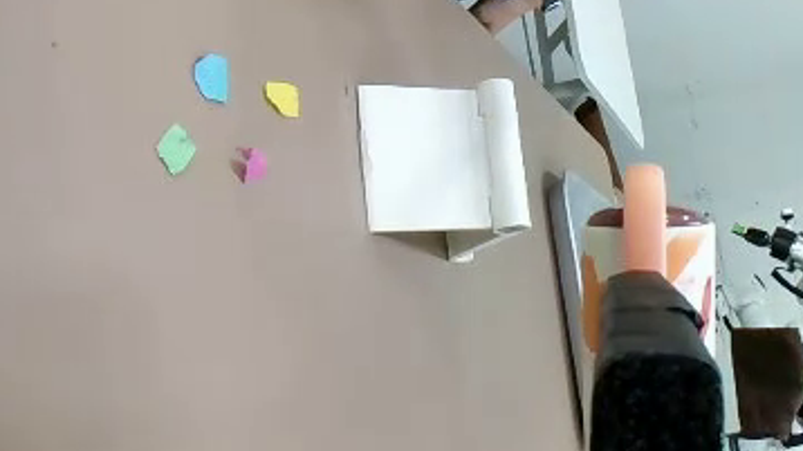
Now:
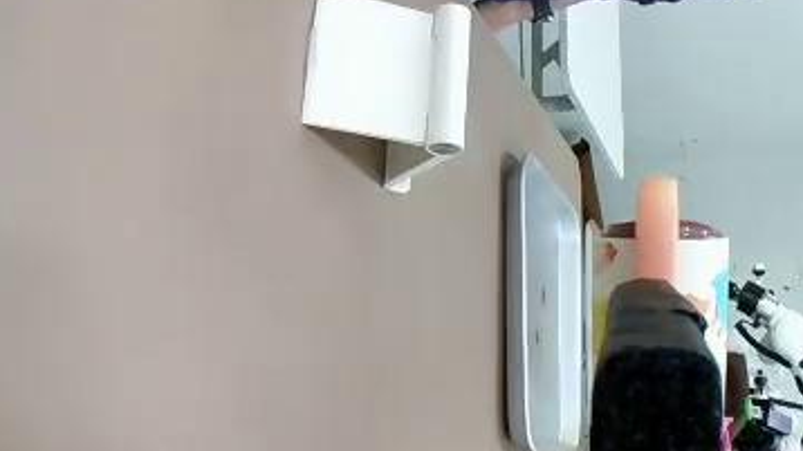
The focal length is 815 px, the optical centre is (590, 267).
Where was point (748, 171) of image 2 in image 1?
[757, 105]
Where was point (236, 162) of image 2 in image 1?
[317, 297]
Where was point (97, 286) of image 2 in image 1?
out of view
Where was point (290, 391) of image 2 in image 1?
out of view
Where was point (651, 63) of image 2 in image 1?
[648, 12]
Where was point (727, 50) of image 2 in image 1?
out of view
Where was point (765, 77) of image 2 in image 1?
[764, 10]
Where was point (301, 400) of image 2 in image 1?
out of view
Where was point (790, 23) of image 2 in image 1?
out of view
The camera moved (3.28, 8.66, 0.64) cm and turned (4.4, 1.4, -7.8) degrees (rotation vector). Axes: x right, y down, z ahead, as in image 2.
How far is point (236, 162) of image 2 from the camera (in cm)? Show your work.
Match in image 1: (317, 297)
Lens distortion: too large to triangulate
Depth by eye ≈ 42.3 cm
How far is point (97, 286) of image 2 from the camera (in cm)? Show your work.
Match in image 1: out of view, so can't triangulate
Depth by eye ≈ 31.6 cm
